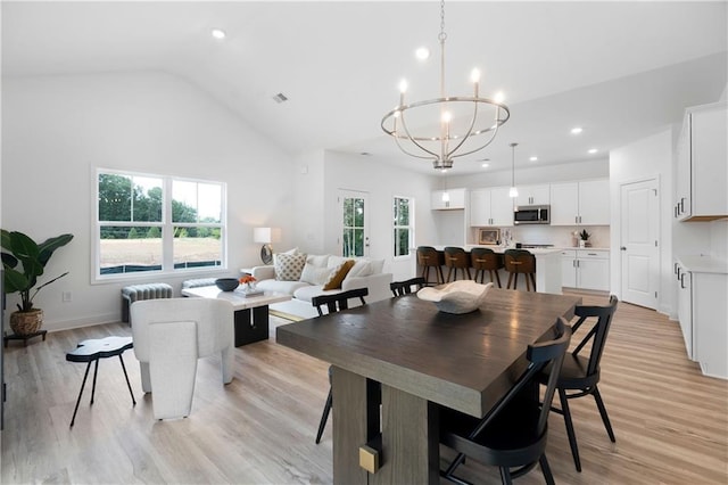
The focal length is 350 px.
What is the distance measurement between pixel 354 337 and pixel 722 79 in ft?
15.0

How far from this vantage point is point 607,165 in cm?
693

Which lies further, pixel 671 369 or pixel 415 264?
pixel 415 264

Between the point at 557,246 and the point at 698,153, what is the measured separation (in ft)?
15.6

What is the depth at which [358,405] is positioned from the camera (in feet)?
5.01

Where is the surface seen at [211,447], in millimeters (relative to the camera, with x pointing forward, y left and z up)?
(2004, 876, -1175)

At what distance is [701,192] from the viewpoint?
3.01 meters

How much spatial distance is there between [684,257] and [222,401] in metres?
5.10

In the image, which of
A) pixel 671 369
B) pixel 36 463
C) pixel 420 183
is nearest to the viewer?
pixel 36 463

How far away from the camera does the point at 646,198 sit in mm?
5309

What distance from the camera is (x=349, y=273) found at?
447cm

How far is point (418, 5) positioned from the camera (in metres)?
3.28

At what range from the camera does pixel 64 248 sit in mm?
4449

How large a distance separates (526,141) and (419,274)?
2893 millimetres

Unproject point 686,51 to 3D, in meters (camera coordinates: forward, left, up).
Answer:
(3.16, -2.91, 1.72)

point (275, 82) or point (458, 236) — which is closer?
point (275, 82)

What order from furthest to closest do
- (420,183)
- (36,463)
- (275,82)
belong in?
(420,183) → (275,82) → (36,463)

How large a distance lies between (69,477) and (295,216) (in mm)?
5465

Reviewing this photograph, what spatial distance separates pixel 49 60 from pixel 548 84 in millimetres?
5543

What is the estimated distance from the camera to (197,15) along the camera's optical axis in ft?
12.3

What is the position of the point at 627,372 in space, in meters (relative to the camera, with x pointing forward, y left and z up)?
(2.98, -2.24, -1.11)

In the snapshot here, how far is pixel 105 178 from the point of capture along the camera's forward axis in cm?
482

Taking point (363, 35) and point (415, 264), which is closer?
point (363, 35)
